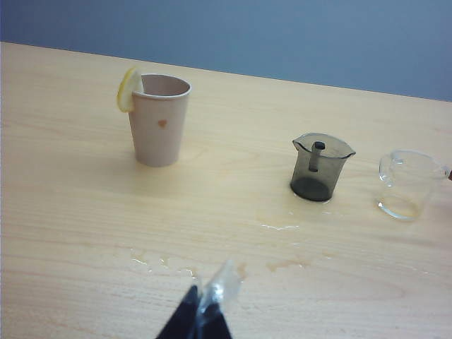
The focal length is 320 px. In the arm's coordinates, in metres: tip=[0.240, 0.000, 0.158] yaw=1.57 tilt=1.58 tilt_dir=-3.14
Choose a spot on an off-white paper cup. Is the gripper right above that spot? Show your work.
Off-white paper cup: pixel (159, 120)
Spot straight below the gripper: below the image
Gap right in the image ≈ -0.068 m
Gap up in the image ≈ 0.265 m
Image right, in the arm's axes = (cos(yaw), sin(yaw)) = (cos(1.57), sin(1.57)) = (0.001, 1.000)
Image up, in the arm's axes = (-sin(yaw), cos(yaw)) = (-1.000, 0.001)
Move = gap right · image right + gap up · image up = -0.068 · (0.001, 1.000) + 0.265 · (-1.000, 0.001) = (-0.265, -0.068) m
New position = tip + move = (0.240, 0.000) + (-0.265, -0.068) = (-0.025, -0.068) m
Length of the move = √((-0.265)² + (-0.068)²) = 0.274 m
Lined up (within 0.02 m)? 0.274 ≥ 0.02, so no
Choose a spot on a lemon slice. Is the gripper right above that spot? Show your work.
Lemon slice: pixel (129, 90)
Spot straight below the gripper: below the image
Gap right in the image ≈ -0.094 m
Gap up in the image ≈ 0.254 m
Image right, in the arm's axes = (cos(yaw), sin(yaw)) = (cos(1.57), sin(1.57)) = (0.001, 1.000)
Image up, in the arm's axes = (-sin(yaw), cos(yaw)) = (-1.000, 0.001)
Move = gap right · image right + gap up · image up = -0.094 · (0.001, 1.000) + 0.254 · (-1.000, 0.001) = (-0.254, -0.094) m
New position = tip + move = (0.240, 0.000) + (-0.254, -0.094) = (-0.014, -0.094) m
Length of the move = √((-0.254)² + (-0.094)²) = 0.271 m
Lined up (within 0.02 m)? 0.271 ≥ 0.02, so no
